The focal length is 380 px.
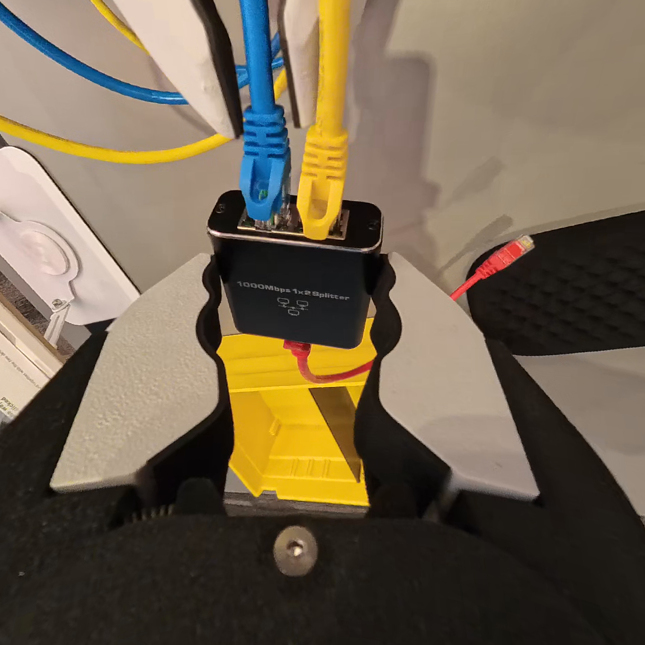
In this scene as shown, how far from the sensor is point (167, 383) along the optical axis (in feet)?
0.254

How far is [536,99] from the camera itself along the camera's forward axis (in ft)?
0.832

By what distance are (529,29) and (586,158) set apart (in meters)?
0.098

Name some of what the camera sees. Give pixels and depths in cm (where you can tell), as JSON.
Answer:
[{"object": "red cord", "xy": [317, 377]}, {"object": "yellow plug", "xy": [325, 173], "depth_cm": 9.7}, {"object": "black switch", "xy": [296, 291], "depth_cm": 12.6}, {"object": "yellow bin", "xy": [293, 434], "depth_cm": 57.4}, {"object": "blue plug", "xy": [264, 168], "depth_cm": 9.9}]

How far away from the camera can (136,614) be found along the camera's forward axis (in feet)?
0.152

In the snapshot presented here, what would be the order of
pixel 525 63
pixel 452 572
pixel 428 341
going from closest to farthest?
pixel 452 572 < pixel 428 341 < pixel 525 63

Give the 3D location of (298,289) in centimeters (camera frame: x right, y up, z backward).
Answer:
(-0.9, 1.2, -12.5)

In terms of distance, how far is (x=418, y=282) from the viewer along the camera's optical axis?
0.366 ft

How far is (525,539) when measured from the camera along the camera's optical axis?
6.0cm

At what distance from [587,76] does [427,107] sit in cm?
9.8

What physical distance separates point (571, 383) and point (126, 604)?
18.37 inches

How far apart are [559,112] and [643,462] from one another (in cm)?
42.6

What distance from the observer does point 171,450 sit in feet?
0.217

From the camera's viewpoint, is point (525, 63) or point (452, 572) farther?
point (525, 63)

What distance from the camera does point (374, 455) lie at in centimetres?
7.7

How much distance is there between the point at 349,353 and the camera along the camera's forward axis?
14.73 inches

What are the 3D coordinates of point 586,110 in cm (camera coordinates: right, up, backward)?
(17.6, 14.4, -25.3)
